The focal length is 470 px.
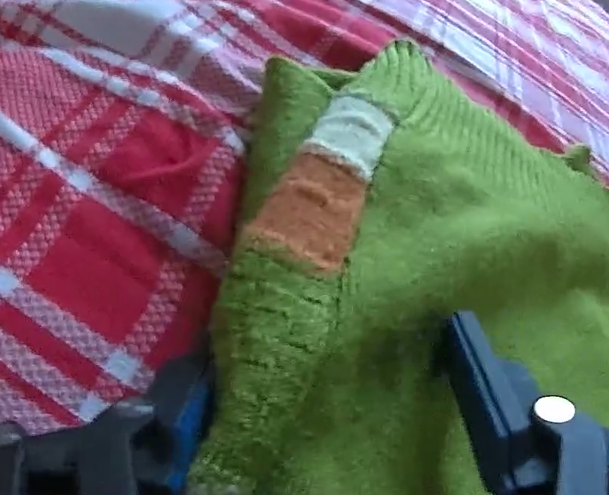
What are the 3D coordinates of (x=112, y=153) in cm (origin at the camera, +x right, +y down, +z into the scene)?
(-6.0, -2.8, 13.3)

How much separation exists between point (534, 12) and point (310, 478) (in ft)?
1.966

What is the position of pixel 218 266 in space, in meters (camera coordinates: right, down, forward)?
(-0.023, 0.005, 0.125)

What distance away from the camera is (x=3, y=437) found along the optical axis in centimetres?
7.0

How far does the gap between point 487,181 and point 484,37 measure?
8.83 inches

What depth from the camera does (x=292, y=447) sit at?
0.287 feet

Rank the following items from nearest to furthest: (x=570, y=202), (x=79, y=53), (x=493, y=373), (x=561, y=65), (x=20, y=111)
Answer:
(x=493, y=373)
(x=20, y=111)
(x=79, y=53)
(x=570, y=202)
(x=561, y=65)

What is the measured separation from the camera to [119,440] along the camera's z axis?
0.230 feet

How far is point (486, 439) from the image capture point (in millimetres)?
77

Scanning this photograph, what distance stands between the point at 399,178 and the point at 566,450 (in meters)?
0.091

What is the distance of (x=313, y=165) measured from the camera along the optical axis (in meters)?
0.124

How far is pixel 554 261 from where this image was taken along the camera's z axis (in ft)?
0.507

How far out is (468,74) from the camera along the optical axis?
10.26 inches

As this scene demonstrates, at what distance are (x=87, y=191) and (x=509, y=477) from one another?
125 millimetres

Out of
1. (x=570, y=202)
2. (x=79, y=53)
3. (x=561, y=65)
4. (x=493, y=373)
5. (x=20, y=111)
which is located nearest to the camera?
(x=493, y=373)

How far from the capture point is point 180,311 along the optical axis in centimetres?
11.5

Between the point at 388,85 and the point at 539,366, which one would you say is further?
the point at 388,85

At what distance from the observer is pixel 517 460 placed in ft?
0.227

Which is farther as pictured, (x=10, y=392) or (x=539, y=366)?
(x=539, y=366)

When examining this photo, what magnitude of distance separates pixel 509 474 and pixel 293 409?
43 millimetres

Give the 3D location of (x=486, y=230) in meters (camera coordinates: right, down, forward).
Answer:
(0.056, -0.004, 0.135)

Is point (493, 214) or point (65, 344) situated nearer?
point (65, 344)

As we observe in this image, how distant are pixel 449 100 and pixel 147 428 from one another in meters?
0.171
